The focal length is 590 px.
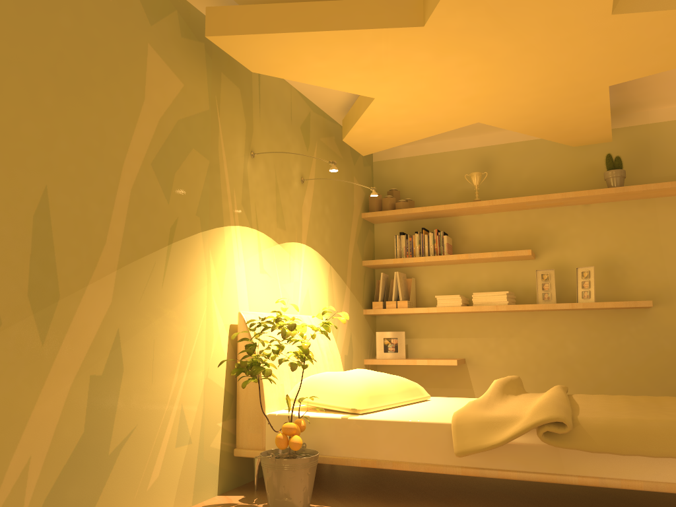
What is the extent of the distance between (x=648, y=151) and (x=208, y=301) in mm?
3416

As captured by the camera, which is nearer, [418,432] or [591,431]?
[591,431]

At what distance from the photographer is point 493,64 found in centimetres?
305

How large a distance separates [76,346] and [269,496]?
102 cm

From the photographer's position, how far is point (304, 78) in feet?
10.5

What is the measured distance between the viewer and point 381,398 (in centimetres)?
298

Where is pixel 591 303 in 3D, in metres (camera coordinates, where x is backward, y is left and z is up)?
(-4.08, -1.77, -0.35)

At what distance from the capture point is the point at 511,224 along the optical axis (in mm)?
4660

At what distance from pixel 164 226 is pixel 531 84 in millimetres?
2161

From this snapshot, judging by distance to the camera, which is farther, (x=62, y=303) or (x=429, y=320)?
(x=429, y=320)

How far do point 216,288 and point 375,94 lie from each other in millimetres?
1461

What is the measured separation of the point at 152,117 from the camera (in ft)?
8.50

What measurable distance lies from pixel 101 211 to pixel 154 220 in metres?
0.30

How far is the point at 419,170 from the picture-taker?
503cm

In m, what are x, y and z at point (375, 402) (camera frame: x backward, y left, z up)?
(-2.92, -0.19, -0.74)

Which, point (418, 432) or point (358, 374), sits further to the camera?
point (358, 374)

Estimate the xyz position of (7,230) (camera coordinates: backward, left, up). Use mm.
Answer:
(-1912, 1079, 74)

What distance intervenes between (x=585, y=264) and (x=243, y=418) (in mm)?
2860

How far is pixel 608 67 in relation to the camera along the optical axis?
3105 mm

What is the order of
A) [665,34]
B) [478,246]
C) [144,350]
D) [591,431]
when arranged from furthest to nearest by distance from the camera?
[478,246] > [665,34] > [144,350] > [591,431]

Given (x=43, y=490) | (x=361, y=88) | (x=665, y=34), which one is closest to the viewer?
(x=43, y=490)

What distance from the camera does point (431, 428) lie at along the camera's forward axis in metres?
2.55

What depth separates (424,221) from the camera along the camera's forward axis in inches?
195
